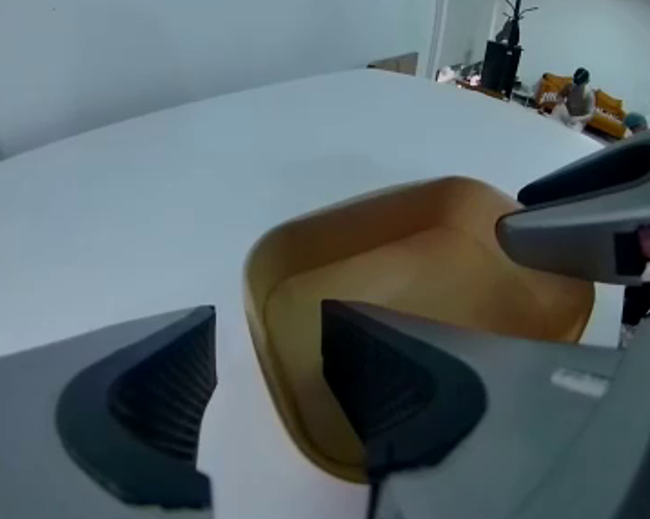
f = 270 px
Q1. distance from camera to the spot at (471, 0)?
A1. 192.5 centimeters

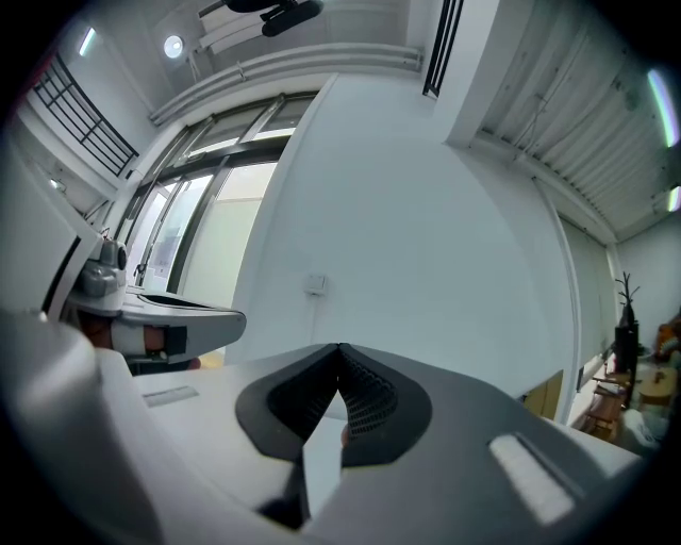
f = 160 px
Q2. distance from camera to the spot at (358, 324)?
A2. 61.0 centimeters

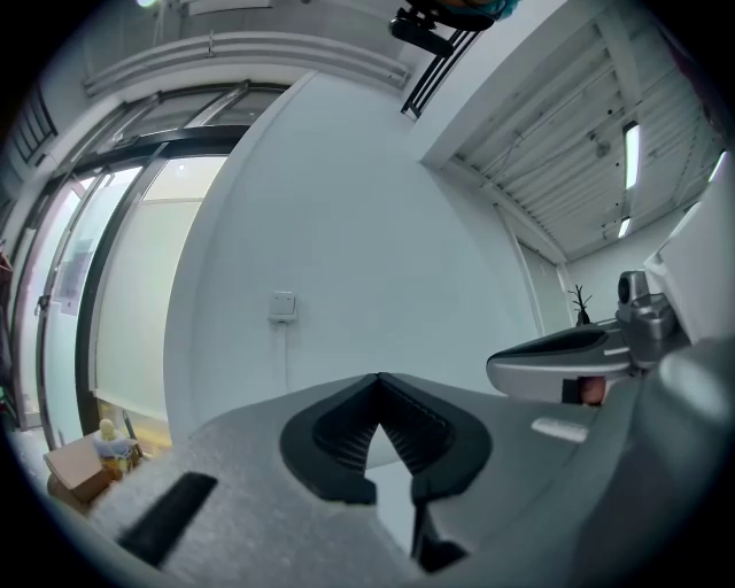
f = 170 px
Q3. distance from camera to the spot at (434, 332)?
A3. 69.4 centimeters

